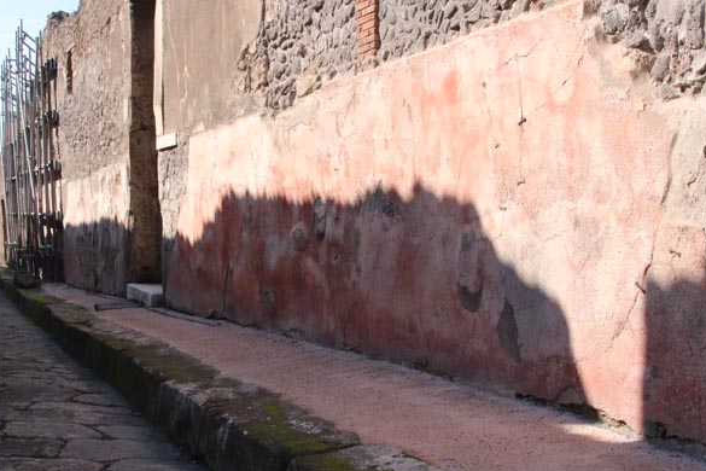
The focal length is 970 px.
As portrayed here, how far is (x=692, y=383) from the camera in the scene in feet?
8.50

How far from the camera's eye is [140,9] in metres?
9.71

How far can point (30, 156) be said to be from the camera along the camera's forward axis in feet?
49.7

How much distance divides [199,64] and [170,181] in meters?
1.15

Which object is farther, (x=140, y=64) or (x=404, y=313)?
(x=140, y=64)

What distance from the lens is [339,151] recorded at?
4875 mm

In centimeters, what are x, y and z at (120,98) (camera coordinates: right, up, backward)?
(-244, 143, -1012)

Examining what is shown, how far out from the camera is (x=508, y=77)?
137 inches

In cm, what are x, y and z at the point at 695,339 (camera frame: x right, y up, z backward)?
(90, -28, -258)

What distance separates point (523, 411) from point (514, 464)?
0.69 metres

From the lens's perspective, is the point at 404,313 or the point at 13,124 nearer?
the point at 404,313

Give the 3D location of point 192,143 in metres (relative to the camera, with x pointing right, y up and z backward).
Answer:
(-1.25, 0.71, -7.50)

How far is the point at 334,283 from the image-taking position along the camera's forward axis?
4.94m

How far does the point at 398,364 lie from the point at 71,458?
151cm

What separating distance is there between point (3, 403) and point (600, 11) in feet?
10.5

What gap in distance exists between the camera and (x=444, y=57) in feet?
12.9

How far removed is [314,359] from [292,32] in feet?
6.52

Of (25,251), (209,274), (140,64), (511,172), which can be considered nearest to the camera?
(511,172)

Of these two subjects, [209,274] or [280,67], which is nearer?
[280,67]

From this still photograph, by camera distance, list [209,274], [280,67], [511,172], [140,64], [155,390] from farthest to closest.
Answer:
[140,64] > [209,274] > [280,67] > [155,390] > [511,172]

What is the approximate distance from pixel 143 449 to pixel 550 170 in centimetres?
184

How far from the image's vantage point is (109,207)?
10434 mm

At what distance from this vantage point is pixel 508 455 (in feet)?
8.59
